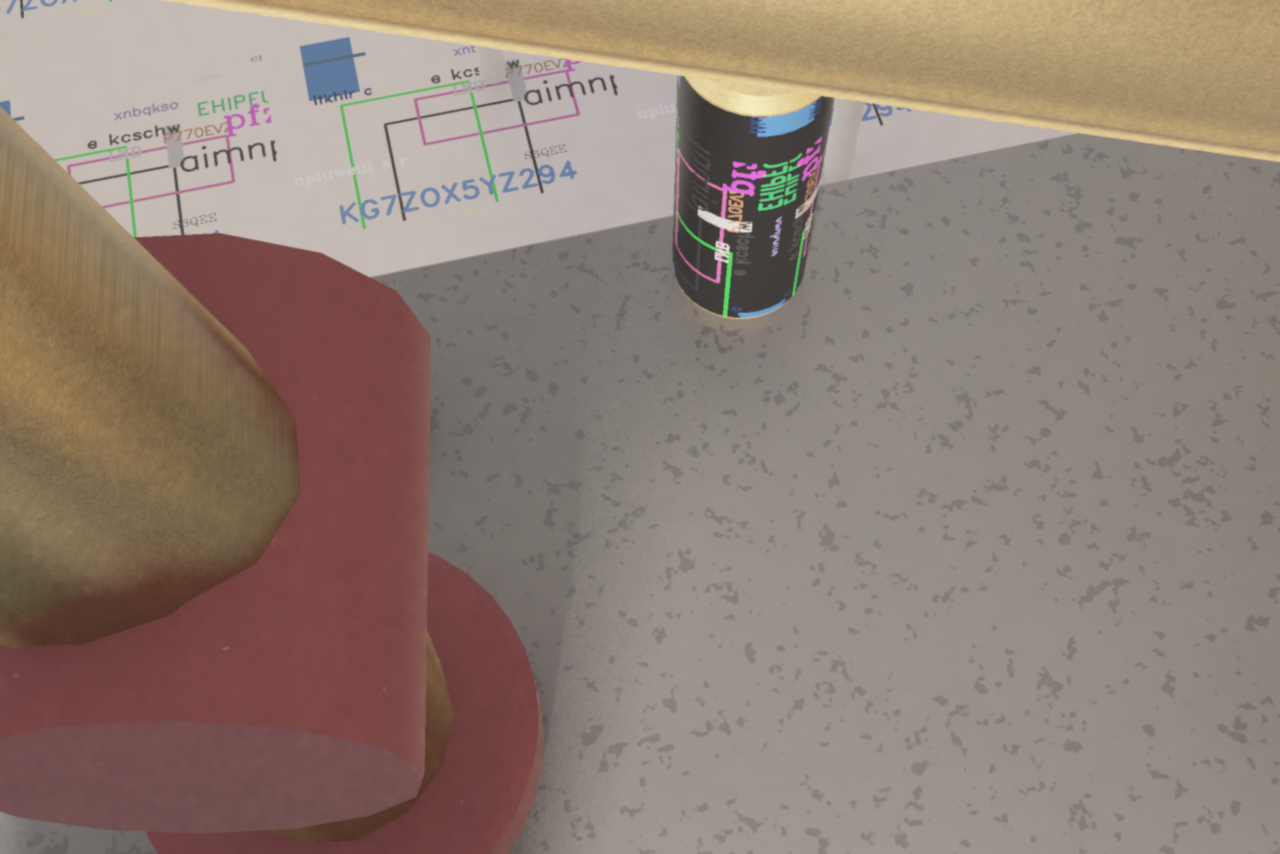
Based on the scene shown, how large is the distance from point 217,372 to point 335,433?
4.2 cm

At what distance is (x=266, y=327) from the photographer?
0.320m

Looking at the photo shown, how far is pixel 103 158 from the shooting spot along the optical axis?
5.005 feet

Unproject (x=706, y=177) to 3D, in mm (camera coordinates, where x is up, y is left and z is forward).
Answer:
(85, -23, 507)

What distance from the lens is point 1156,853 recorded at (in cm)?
49.2

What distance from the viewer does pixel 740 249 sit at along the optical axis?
53.6 centimetres

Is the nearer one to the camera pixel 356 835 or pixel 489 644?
pixel 356 835

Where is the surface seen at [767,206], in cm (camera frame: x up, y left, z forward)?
(7.6, -4.4, 51.3)

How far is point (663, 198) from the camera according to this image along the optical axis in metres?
1.499

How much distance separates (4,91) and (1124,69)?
63.79 inches

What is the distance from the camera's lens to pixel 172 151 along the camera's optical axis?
5.016 ft

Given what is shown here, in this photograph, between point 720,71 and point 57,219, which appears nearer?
point 720,71

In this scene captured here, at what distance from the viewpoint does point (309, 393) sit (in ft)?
1.041

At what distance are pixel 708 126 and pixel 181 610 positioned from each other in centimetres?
26.2

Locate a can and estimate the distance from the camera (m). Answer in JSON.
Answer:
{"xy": [745, 193], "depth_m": 0.506}

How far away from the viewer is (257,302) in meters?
0.321

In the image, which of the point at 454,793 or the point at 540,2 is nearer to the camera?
the point at 540,2

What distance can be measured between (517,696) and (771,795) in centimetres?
9.4
